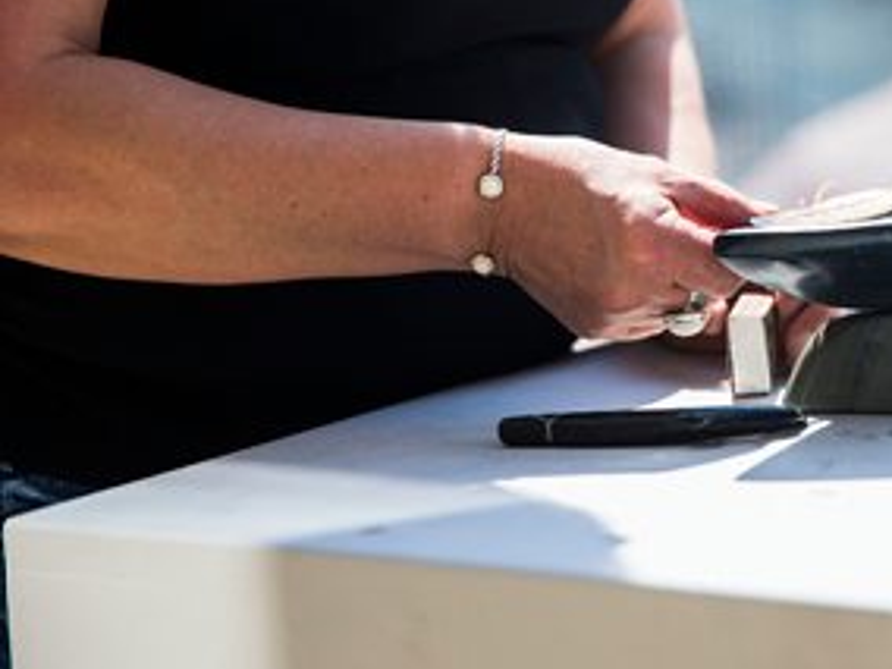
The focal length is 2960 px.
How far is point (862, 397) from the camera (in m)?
1.336
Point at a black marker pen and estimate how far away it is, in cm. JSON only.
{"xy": [648, 425], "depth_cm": 128.5}
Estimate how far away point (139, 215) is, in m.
1.317
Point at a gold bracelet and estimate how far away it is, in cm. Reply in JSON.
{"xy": [491, 196], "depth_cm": 132.0}
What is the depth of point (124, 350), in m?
1.417
